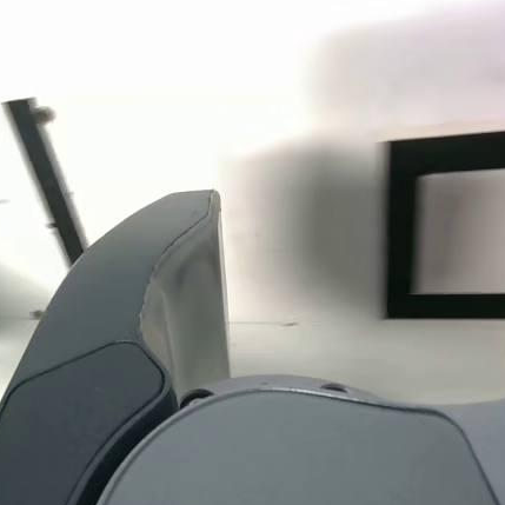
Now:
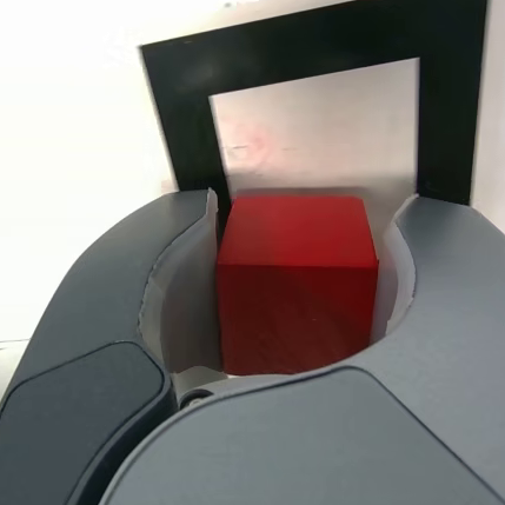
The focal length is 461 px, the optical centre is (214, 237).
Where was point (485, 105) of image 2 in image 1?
out of view
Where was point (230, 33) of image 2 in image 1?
[448, 140]
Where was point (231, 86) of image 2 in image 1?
[439, 171]
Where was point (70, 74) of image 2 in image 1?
[331, 153]
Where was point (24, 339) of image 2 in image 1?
[233, 322]
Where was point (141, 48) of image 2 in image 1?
[390, 143]
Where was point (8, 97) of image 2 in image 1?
[284, 163]
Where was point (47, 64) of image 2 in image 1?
[318, 146]
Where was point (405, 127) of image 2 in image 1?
out of view
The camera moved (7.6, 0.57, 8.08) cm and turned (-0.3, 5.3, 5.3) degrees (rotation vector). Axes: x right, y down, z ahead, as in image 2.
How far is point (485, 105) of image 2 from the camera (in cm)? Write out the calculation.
Same point in image 1: out of view, so can't triangulate
Estimated depth ≈ 13.6 cm
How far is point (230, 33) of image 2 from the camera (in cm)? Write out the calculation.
Same point in image 1: (448, 140)
Lens distortion: small
Corrected for the turn = (448, 140) rotated by (0.3, -5.3, -5.3) degrees = (387, 123)
Parallax in x = 387 - 230 = 157 px
Pixels from centre = 387 - 214 = 173 px
Depth = (focal length × move right - pixels from centre × move ahead) / parallax = (461 × 7.6 - 173 × 8.08) / 157 = (3503.6 - 1397.84) / 157 = 2105.76 / 157 = 13.4 cm
